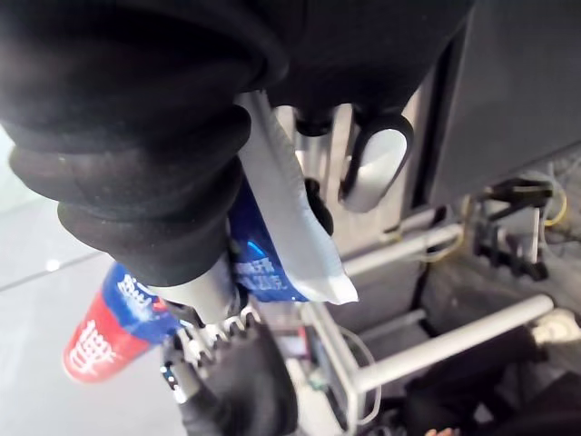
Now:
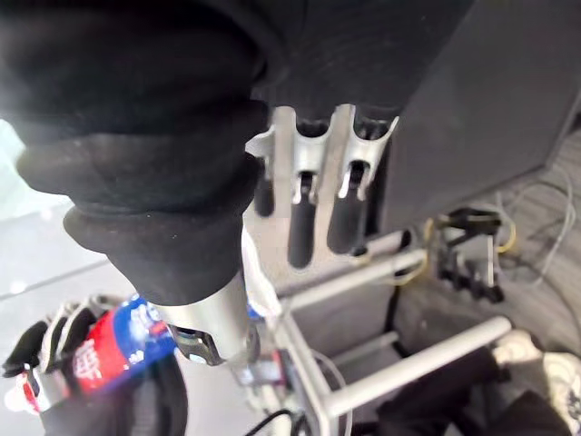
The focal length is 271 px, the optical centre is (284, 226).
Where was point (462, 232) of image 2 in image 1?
[506, 205]
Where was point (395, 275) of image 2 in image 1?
[427, 252]
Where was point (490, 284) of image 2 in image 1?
[533, 261]
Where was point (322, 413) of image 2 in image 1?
[351, 388]
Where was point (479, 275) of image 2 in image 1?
[522, 251]
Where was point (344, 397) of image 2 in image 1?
[373, 373]
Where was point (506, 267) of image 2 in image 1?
[552, 242]
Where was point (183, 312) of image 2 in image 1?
moved
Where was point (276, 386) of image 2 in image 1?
[301, 360]
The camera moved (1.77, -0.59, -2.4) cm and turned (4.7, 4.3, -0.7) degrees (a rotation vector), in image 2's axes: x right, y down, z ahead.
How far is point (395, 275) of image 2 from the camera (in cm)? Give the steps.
Match in image 1: (427, 252)
Lens distortion: small
With the camera's turn undone = (427, 252) rotated by (-4.7, -4.3, 0.7) degrees = (403, 275)
Shift in x = 403 - 395 = 8 px, too small to triangulate
Estimated depth: about 109.8 cm
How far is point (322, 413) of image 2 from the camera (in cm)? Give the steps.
Match in image 1: (351, 388)
Lens distortion: small
With the camera's turn undone = (351, 388) rotated by (-4.7, -4.3, 0.7) degrees = (331, 418)
Shift in x = 331 - 322 = 9 px, too small to triangulate
Estimated depth: about 75.6 cm
